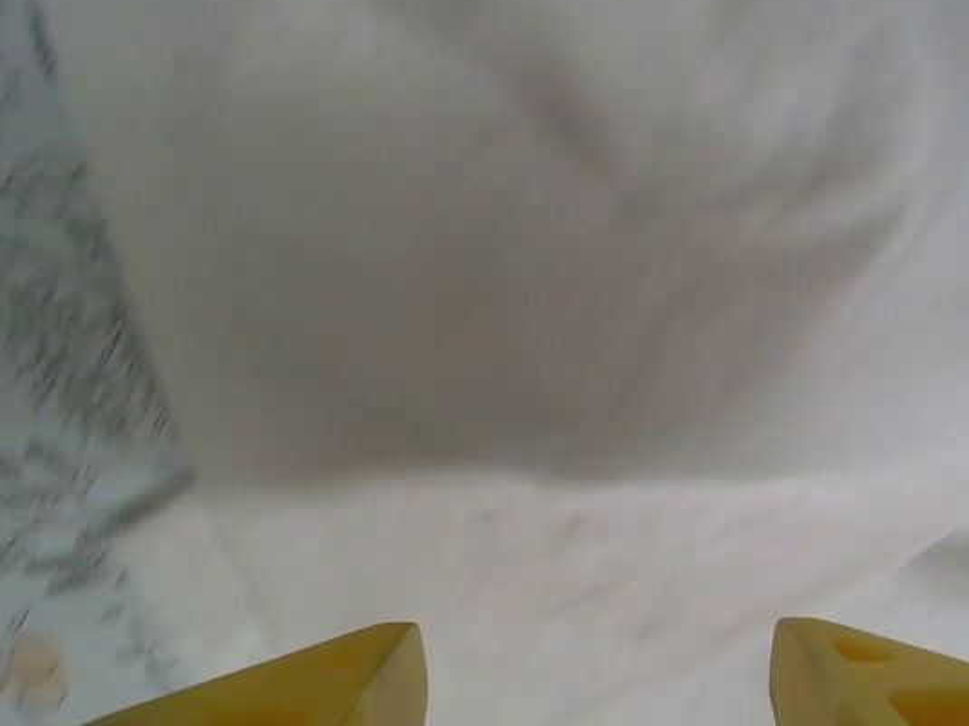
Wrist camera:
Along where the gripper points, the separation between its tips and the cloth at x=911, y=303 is 3.5 in.
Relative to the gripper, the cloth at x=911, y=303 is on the right.
